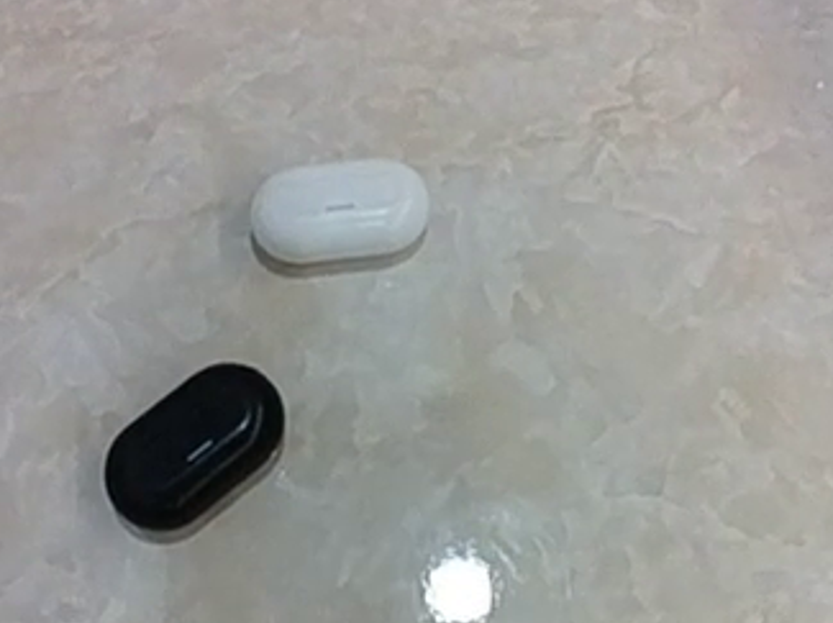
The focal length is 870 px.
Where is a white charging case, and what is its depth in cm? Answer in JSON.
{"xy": [360, 208], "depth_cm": 31.2}
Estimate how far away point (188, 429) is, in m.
0.276
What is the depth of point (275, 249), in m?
0.313
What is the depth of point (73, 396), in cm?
30.1
